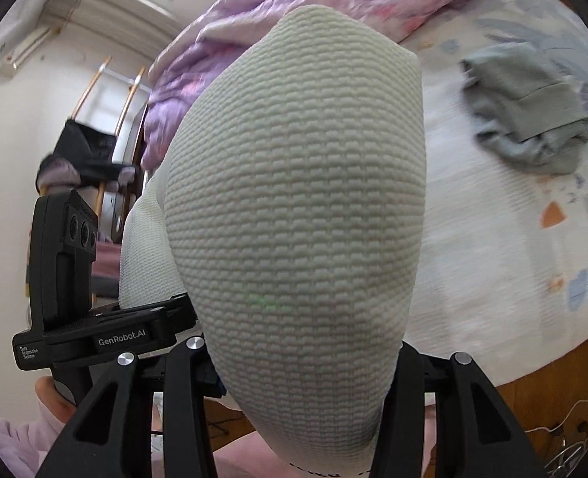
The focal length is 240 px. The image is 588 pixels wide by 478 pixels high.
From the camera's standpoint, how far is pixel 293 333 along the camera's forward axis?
6.6 centimetres

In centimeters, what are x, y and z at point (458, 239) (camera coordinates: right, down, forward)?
(26.1, 0.2, 31.8)

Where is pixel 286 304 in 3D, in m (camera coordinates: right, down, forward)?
(-0.002, 0.018, 0.065)

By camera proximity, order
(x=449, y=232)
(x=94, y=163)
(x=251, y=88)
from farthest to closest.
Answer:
(x=94, y=163) > (x=449, y=232) > (x=251, y=88)

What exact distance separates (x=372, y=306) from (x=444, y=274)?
1.112 ft

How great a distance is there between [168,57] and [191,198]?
4.926 feet

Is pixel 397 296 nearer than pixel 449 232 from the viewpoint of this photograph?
Yes

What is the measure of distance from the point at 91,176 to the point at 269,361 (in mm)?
1902

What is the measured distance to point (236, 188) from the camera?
0.065m

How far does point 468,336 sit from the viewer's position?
280 millimetres

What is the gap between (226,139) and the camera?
0.066 meters

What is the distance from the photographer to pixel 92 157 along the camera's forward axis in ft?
4.078

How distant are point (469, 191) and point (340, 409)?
0.395 meters

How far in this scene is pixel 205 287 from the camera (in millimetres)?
75

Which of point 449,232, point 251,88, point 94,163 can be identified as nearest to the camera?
point 251,88

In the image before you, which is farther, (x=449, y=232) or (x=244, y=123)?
(x=449, y=232)

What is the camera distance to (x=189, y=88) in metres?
0.766

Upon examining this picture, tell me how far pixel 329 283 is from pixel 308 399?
0.142 ft

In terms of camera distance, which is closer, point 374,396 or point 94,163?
point 374,396

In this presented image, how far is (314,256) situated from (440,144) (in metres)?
0.424

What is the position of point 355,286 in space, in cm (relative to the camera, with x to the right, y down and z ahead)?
(1.6, 1.3, 6.2)

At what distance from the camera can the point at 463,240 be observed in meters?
0.312

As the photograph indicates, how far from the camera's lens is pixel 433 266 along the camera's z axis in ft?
1.102
